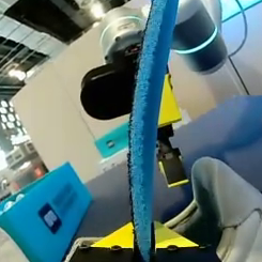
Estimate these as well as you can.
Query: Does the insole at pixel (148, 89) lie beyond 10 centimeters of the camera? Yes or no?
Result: no
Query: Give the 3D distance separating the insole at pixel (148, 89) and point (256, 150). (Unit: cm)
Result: 35.8 centimeters
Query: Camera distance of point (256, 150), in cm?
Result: 35.7 centimeters
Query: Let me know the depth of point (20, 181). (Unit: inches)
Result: 154.7 inches
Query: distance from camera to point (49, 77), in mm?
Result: 2355 millimeters
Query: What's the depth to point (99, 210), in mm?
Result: 542 millimeters
